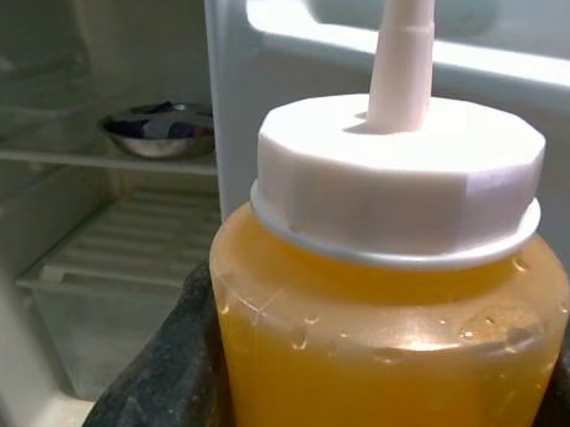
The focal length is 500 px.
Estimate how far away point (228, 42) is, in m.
0.252
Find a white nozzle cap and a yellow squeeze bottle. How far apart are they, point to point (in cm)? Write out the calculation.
White nozzle cap: at (397, 179), depth ≈ 5.3 cm
Yellow squeeze bottle: at (394, 295), depth ≈ 5.8 cm
Offset in the image plane ≈ 1.3 cm
Depth offset = 5.8 - 5.3 = 0.5 cm
Total distance = √(offset in the image plane² + depth offset²) = √(1.3² + 0.5²) = 1.4 cm
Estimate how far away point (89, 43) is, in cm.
73.2
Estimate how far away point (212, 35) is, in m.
0.253
